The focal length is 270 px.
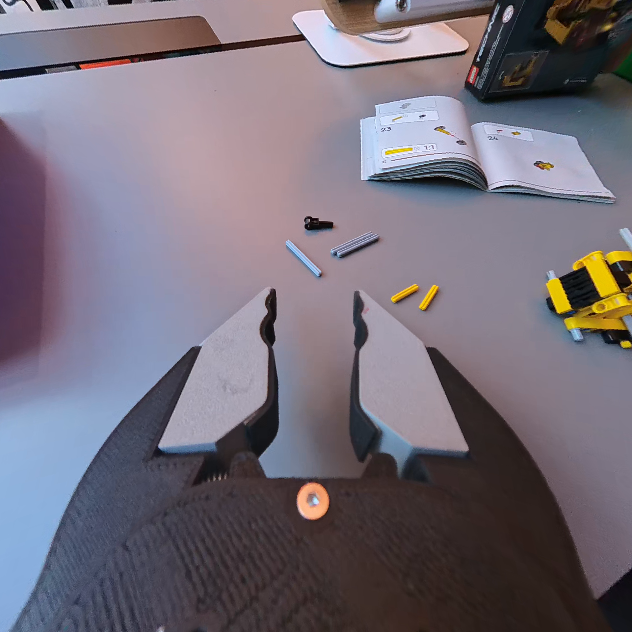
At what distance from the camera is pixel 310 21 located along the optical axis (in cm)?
38.8

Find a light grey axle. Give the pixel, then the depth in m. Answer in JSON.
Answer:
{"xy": [303, 257], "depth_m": 0.199}

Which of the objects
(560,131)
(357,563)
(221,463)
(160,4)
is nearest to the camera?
(357,563)

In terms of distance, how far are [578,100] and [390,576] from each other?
0.534m

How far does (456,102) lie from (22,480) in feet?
1.432

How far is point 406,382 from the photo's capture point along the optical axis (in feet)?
0.260

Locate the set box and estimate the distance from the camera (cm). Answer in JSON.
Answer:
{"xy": [533, 47], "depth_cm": 28.1}

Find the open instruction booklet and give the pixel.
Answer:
[479,154]

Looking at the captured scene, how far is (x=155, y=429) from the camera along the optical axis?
66mm

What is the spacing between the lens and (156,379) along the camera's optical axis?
0.523ft

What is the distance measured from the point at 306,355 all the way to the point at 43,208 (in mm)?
243

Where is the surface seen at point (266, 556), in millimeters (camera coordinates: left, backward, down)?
(8, -43, 39)

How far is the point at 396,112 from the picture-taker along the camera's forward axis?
0.867 feet

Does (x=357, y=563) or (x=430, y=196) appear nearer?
(x=357, y=563)

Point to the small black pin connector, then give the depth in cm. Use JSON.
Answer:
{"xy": [317, 223], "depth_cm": 21.4}

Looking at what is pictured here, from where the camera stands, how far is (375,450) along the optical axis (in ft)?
0.236

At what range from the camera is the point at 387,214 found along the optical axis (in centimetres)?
23.0

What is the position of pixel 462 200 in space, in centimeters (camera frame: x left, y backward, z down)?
(-13.4, -24.3, -10.5)

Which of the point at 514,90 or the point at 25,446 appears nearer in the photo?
the point at 25,446

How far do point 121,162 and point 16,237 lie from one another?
10.3 cm

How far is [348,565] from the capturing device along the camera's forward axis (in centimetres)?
4.2
